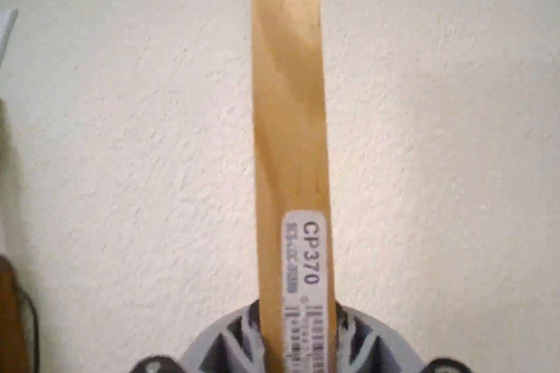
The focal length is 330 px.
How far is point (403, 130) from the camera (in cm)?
24.0
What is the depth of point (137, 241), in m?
0.223
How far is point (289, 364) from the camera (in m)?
0.089
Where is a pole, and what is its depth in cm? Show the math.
Location: (285, 89)
Edges: (254, 173), (328, 169)
Apparent size = √((328 - 254)² + (173 - 169)²) = 74 px
True size ≈ 1.9 cm
Distance = focal length × true size / apparent size = 330 × 1.9 / 74 = 8.5 cm
